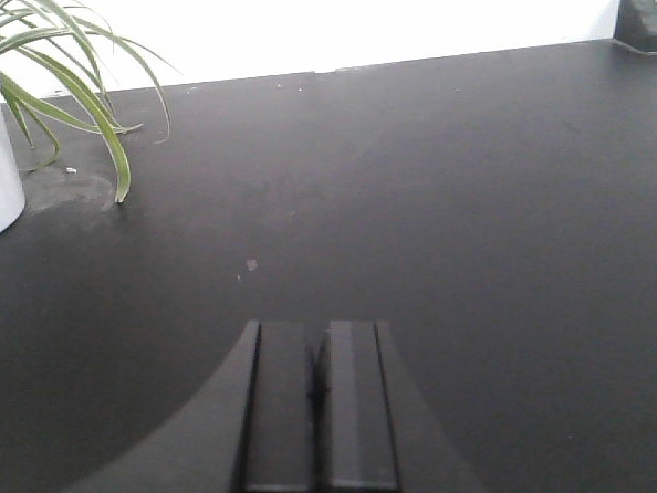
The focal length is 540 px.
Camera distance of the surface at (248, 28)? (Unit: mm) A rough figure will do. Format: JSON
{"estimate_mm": 774}
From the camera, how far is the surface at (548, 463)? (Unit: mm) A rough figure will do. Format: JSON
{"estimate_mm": 247}
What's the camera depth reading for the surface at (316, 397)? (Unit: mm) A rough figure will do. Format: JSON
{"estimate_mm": 99}
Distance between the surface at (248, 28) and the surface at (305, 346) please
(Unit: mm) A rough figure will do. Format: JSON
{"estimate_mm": 753}
